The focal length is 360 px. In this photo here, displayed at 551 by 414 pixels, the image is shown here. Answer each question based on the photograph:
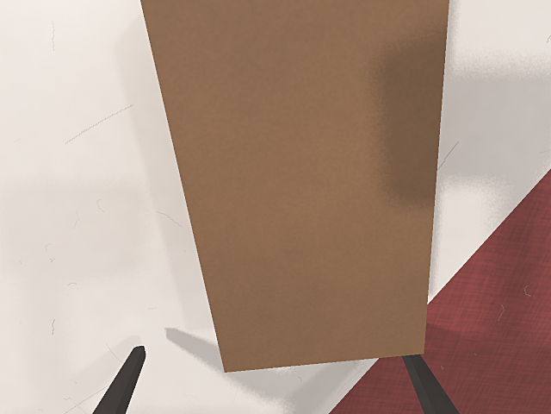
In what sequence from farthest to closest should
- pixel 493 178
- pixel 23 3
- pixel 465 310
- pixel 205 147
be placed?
pixel 465 310, pixel 493 178, pixel 23 3, pixel 205 147

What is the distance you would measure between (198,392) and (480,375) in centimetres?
11.8

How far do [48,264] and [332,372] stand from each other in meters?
0.11

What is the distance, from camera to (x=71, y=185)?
11.3 cm

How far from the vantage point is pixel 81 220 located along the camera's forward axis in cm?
11.7

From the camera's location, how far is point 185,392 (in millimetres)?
149

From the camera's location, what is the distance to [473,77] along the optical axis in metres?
0.10

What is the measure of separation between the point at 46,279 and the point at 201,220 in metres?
0.08

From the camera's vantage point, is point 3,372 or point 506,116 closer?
point 506,116

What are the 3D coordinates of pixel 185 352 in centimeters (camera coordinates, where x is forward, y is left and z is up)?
(14.1, 3.5, -5.6)

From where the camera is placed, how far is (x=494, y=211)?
0.389ft

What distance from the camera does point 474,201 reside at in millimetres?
117

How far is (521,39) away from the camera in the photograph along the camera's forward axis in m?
0.10

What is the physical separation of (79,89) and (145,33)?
0.081ft

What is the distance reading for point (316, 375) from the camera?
147 millimetres

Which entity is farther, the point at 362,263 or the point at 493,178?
the point at 493,178

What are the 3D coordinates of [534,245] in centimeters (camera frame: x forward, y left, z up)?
(12.7, -9.1, -1.3)

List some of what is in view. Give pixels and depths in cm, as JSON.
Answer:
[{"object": "block", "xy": [306, 168], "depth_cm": 7.3}]
